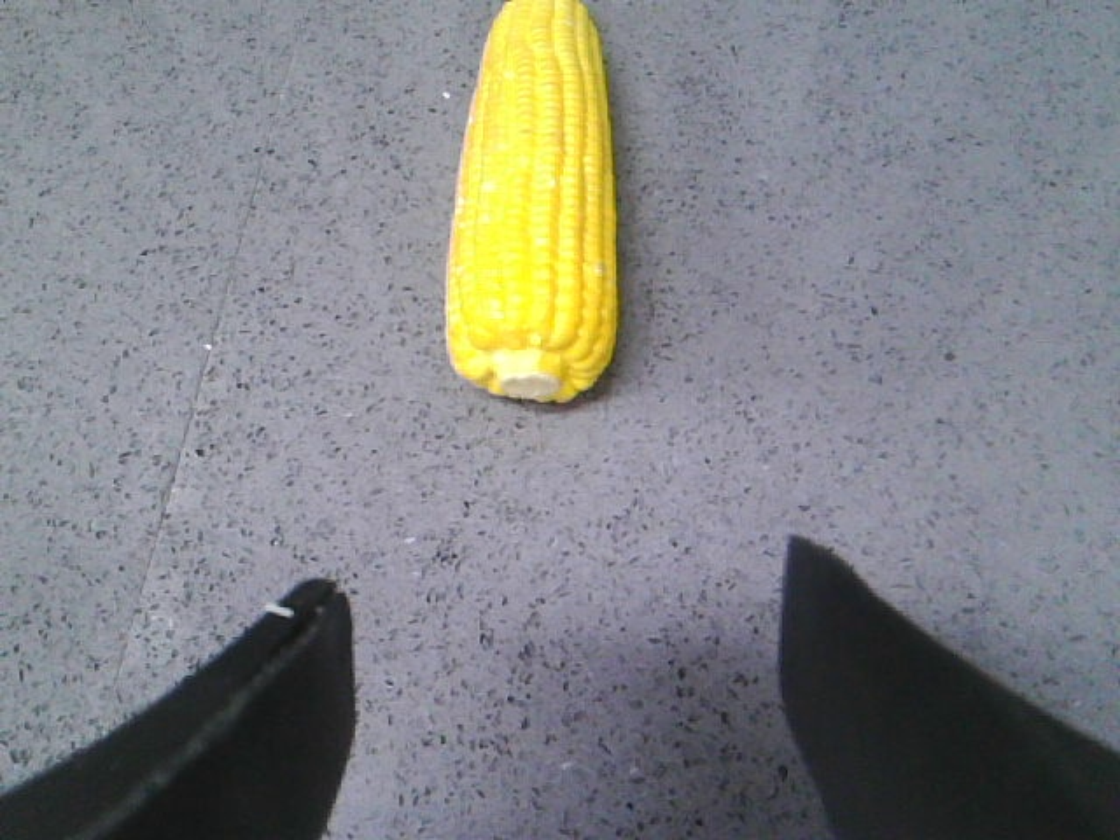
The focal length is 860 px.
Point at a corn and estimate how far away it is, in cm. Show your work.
Pixel: (531, 261)
Edge pixels: (455, 201), (613, 201)
Apparent size = 613 - 455 = 158 px
Physical size ≈ 4.8 cm
Distance = focal length × physical size / apparent size = 860 × 4.8 / 158 = 26.1 cm
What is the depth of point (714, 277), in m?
0.294
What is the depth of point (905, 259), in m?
0.296
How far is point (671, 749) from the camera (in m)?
0.222
